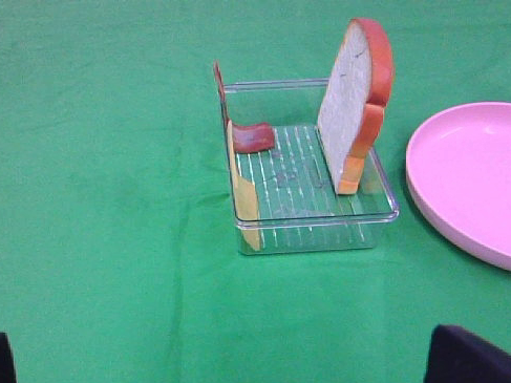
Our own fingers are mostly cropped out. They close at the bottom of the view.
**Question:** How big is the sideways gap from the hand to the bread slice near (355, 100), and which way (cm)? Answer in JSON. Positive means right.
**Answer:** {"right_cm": 11.9}

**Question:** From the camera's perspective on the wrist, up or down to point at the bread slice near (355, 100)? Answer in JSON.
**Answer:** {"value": "up"}

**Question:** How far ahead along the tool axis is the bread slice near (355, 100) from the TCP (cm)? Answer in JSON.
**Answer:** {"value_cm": 34.4}

